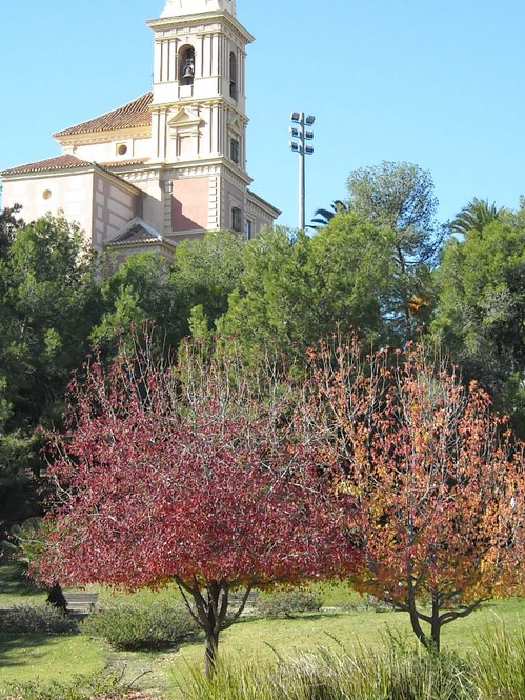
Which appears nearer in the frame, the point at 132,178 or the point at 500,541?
the point at 500,541

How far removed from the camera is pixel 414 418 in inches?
719

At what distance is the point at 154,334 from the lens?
109 feet

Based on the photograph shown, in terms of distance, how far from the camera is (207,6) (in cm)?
5557

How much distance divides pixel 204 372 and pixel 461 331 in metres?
15.8

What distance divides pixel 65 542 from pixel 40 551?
710 cm

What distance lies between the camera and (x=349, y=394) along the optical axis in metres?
19.4

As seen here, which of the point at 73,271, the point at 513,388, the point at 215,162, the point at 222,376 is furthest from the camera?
the point at 215,162

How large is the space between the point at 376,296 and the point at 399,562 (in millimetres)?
15402

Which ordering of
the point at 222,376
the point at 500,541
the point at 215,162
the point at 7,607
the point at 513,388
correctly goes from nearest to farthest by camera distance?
the point at 500,541 → the point at 222,376 → the point at 7,607 → the point at 513,388 → the point at 215,162

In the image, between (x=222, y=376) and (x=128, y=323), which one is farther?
(x=128, y=323)

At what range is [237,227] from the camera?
182ft

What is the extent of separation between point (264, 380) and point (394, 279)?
9.03 meters

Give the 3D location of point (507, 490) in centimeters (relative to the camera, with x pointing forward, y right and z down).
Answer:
(1860, 411, 233)

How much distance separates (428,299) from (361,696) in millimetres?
26853

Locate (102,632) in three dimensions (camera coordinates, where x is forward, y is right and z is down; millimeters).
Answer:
(20810, -3011, 5290)

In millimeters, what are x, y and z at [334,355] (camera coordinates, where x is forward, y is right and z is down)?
(28186, 1838, 128)

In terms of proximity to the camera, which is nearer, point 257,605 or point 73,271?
point 257,605

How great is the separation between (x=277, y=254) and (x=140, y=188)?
2475 cm

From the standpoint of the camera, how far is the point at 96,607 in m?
24.5

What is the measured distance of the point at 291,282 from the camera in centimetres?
2991

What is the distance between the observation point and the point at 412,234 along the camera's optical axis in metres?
47.1

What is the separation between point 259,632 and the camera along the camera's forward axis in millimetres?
21066
